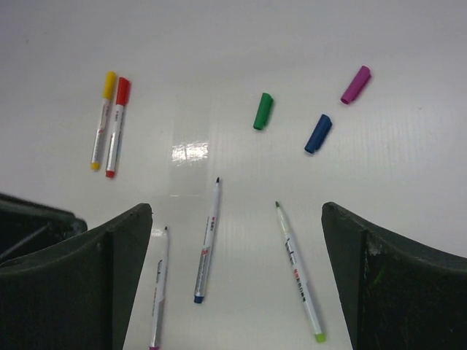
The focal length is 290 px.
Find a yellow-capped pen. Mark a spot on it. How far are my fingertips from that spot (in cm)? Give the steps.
Where the fingertips would meet: pixel (236, 209), depth ~ 15.0 cm
Yellow-capped pen: pixel (107, 92), depth ~ 39.7 cm
Forward = object depth - fingertip depth = 39.7 - 15.0 = 24.7 cm
Right of the fingertips ~ -18.1 cm
Down from the fingertips ~ -13.6 cm
Straight-line distance = sqrt(forward**2 + right**2 + down**2) = sqrt(24.7**2 + (-18.1)**2 + (-13.6)**2) = 33.5 cm
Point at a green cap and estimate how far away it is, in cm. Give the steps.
Location: (266, 101)
Edge pixels: (258, 129), (268, 94)
Size in the image = sqrt((268 - 258)**2 + (129 - 94)**2) = 36 px
Physical size ~ 4.2 cm
Depth = focal length * physical size / size in the image = 290 * 4.2 / 36 = 33.8 cm
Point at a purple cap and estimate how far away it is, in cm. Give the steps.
Location: (363, 74)
Edge pixels: (344, 103), (368, 68)
Size in the image = sqrt((368 - 344)**2 + (103 - 68)**2) = 42 px
Physical size ~ 4.4 cm
Depth = focal length * physical size / size in the image = 290 * 4.4 / 42 = 30.4 cm
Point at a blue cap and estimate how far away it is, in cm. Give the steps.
Location: (323, 127)
Edge pixels: (310, 152), (328, 117)
Size in the image = sqrt((328 - 310)**2 + (152 - 117)**2) = 39 px
Physical size ~ 4.2 cm
Depth = focal length * physical size / size in the image = 290 * 4.2 / 39 = 31.2 cm
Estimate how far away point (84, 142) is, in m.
0.398
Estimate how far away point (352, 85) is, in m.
0.298
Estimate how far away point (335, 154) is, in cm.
29.5
